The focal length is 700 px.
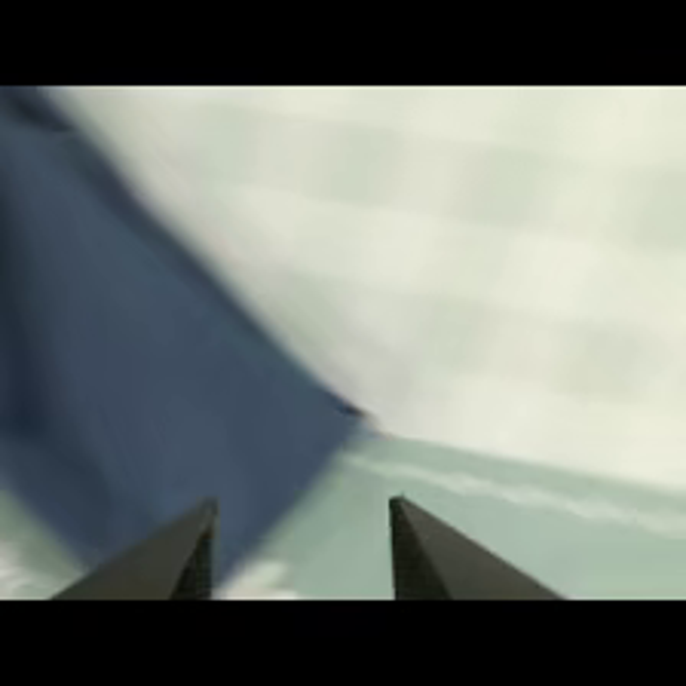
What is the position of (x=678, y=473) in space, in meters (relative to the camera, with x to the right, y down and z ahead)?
(0.190, 0.046, 0.352)

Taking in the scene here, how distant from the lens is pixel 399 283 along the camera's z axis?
384 millimetres

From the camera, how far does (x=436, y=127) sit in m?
0.367

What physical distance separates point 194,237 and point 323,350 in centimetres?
10.3

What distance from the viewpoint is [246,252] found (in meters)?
0.406

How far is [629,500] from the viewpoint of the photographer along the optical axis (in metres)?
0.360

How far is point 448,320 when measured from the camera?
0.378m

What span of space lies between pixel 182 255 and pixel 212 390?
0.082 meters

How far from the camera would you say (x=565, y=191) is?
35.4 centimetres

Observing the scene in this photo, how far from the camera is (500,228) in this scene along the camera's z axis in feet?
1.197

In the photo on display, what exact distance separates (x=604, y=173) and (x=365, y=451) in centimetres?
18.9

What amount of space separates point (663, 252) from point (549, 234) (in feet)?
0.175

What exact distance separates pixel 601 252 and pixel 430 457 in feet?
0.452

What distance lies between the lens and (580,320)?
359 millimetres

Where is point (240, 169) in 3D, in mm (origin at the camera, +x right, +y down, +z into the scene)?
(-33, -121, 403)

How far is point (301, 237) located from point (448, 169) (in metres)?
0.087

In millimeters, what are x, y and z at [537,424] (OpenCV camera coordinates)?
(126, 23, 370)

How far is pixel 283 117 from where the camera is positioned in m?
0.391
